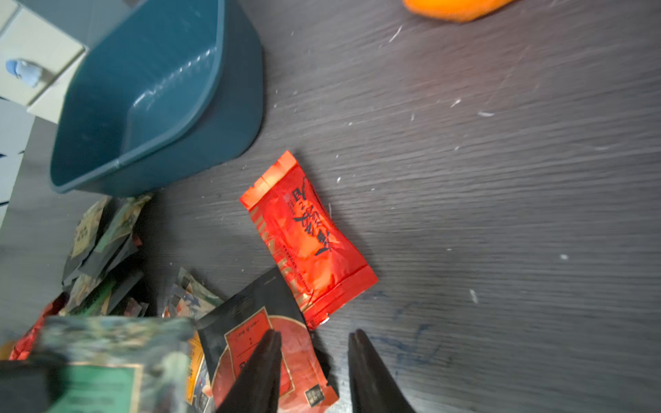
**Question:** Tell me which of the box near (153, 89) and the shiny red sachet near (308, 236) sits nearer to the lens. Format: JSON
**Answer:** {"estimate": "shiny red sachet"}

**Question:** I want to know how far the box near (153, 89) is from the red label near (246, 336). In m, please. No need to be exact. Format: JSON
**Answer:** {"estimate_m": 0.31}

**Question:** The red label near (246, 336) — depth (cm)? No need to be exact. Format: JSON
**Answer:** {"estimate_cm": 15}

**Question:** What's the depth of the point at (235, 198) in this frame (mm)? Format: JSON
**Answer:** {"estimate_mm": 209}

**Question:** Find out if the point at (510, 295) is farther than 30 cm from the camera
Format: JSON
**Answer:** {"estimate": false}

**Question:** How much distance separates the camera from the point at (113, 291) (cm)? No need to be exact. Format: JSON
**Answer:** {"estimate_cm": 22}

